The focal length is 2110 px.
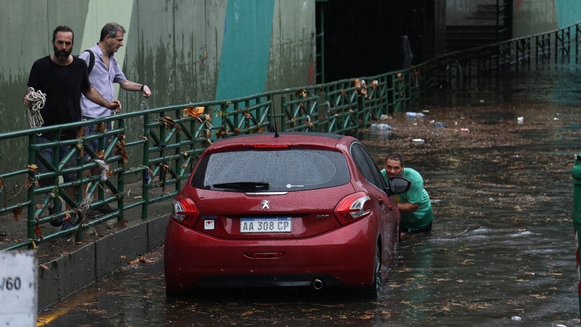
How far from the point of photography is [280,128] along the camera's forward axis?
1429 inches

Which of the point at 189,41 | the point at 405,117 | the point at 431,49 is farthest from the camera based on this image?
the point at 431,49

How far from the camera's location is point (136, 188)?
2408 cm

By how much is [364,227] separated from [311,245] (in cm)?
51

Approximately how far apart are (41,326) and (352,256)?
2.41 m

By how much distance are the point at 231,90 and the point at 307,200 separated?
21.5 meters

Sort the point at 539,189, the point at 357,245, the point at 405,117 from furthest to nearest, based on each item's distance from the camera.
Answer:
the point at 405,117, the point at 539,189, the point at 357,245

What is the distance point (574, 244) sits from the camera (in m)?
20.2

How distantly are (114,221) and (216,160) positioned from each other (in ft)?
11.3

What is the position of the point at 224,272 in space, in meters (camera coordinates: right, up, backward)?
(-0.48, -0.79, -15.43)

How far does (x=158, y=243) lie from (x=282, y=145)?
4.44 meters

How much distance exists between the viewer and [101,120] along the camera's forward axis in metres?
18.5

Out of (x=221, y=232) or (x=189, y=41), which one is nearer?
(x=221, y=232)

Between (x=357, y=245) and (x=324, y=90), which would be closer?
(x=357, y=245)

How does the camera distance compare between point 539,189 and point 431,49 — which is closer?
point 539,189

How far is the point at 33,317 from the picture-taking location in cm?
828

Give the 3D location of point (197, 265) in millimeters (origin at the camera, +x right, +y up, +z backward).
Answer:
(-686, -750, -15503)

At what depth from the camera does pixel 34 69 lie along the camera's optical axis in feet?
61.3

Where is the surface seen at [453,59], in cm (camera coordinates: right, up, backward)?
(565, 361, -7311)

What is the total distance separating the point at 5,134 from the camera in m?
15.0

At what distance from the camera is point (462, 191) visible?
2744 cm

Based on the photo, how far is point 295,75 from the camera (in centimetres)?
4500

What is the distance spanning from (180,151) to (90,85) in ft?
10.5
